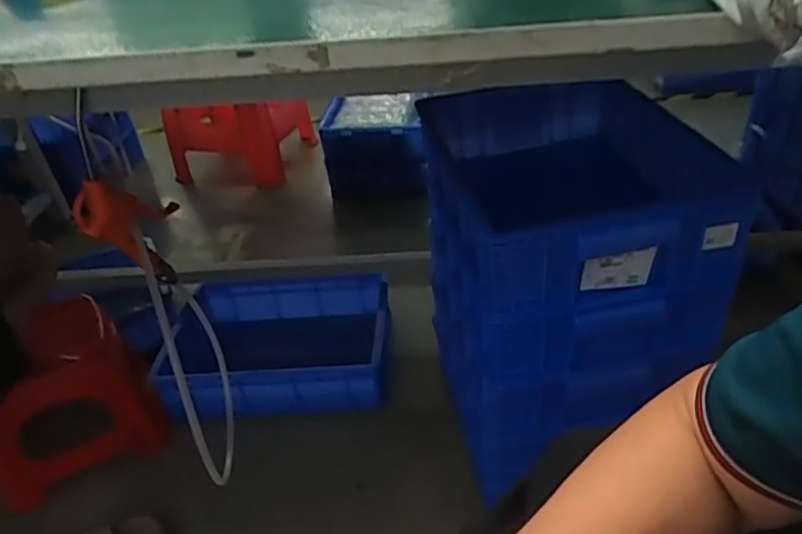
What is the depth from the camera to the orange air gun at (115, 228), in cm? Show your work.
Edge pixels: (84, 181), (176, 281)
Actual span across the view ≈ 14.3 cm
Span in pixels = √((176 - 84)² + (281 - 181)²) = 136 px
Focal length ≈ 610 px
Distance from the camera = focal length × actual span / span in pixels = 610 × 14.3 / 136 = 64.1 cm
